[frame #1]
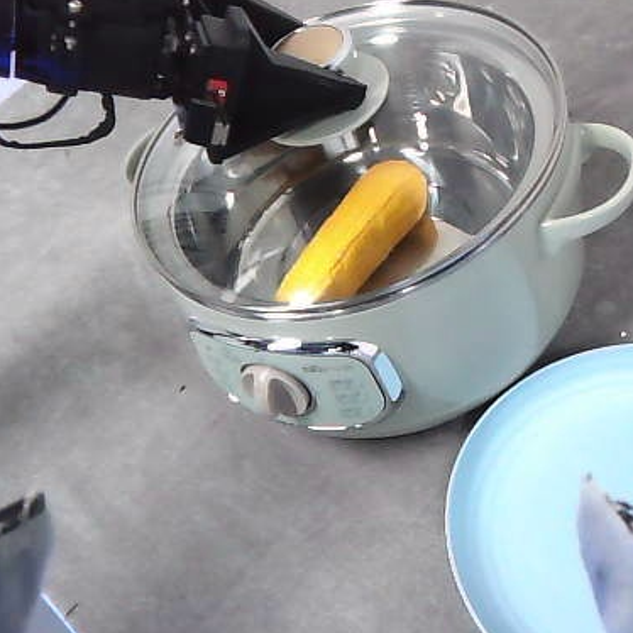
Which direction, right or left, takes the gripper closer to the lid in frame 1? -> right
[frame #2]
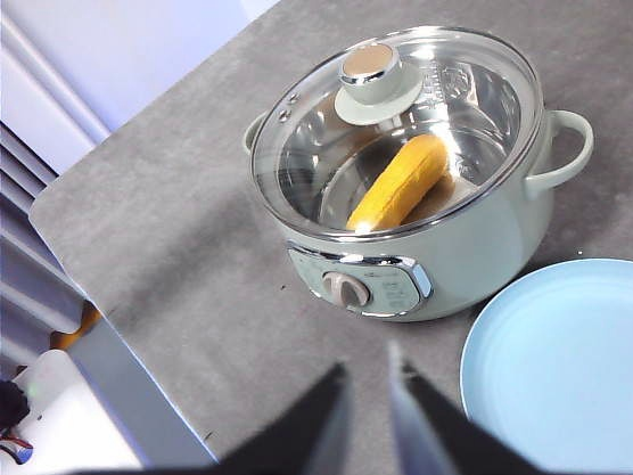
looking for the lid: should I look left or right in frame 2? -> right
